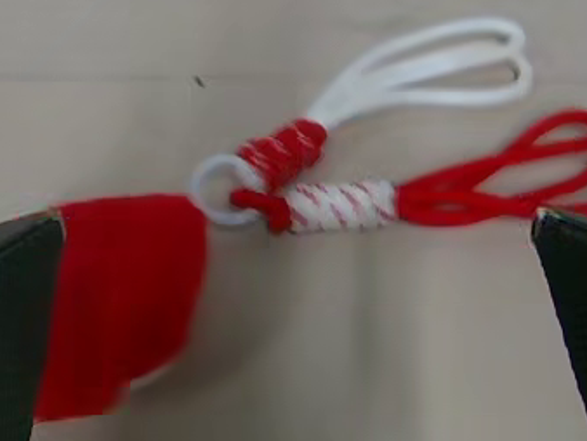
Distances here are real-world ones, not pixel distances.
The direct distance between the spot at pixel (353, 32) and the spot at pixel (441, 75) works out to 0.04 m.
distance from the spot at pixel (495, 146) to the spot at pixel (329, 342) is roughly 0.09 m
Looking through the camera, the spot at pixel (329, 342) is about 0.19 m away.
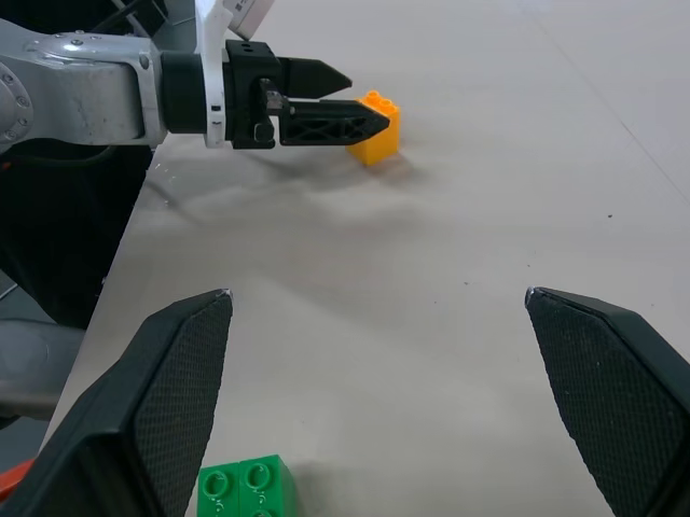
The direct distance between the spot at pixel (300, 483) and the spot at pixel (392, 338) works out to 0.08 m.
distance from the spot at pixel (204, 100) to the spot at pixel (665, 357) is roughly 0.24 m
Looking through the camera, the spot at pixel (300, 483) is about 0.18 m away.
